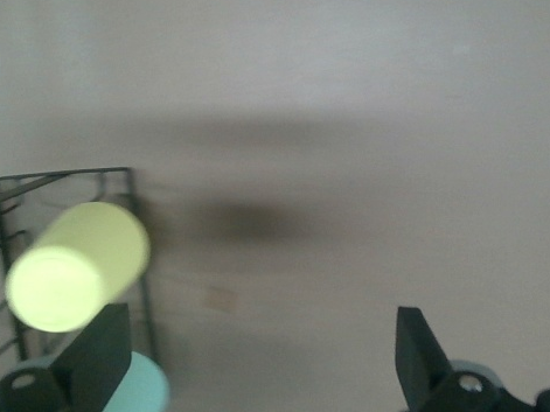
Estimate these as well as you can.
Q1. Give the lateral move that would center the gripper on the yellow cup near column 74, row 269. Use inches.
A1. 5.1 to the left

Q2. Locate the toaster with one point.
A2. Not in this picture.

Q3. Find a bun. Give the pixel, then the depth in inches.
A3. No bun in this image.

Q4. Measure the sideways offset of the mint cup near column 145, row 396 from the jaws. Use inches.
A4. 4.1 to the left

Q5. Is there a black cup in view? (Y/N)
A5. N.

